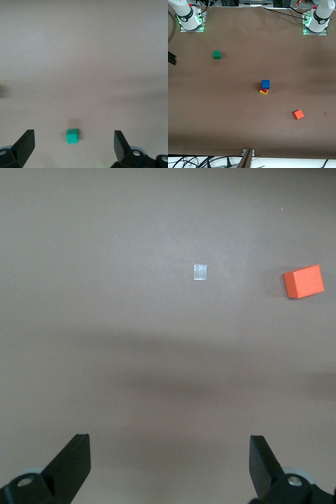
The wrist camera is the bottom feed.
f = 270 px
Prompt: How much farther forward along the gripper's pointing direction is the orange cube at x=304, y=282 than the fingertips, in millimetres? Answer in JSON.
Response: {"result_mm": 340}

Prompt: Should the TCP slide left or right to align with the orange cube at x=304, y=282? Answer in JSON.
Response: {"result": "right"}

